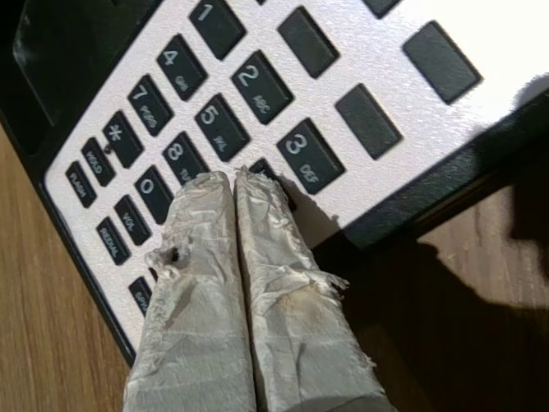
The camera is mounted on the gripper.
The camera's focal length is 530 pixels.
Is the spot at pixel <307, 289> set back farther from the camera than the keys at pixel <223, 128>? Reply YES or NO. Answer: NO.
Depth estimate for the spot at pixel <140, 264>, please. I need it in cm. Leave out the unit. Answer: 15.7
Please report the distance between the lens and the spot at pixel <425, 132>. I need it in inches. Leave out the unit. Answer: 4.3
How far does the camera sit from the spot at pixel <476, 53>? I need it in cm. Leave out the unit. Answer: 10.3
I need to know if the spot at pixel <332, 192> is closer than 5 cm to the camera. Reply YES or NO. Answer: NO.
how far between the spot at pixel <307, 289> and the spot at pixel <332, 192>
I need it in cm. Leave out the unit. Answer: 3.8
